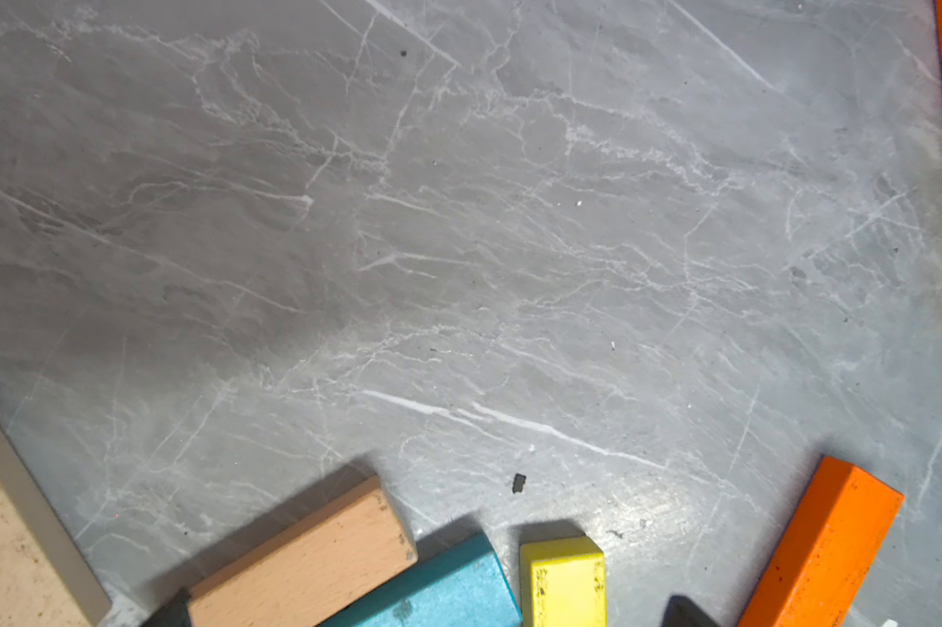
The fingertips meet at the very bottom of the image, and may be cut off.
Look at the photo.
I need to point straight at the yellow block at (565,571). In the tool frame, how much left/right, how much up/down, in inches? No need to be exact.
right 2, down 3
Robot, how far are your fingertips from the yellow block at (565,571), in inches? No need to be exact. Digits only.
4
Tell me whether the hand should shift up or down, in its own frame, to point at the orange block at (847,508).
down
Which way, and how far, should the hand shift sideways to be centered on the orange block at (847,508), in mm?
right 166
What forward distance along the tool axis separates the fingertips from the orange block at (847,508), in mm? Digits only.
89
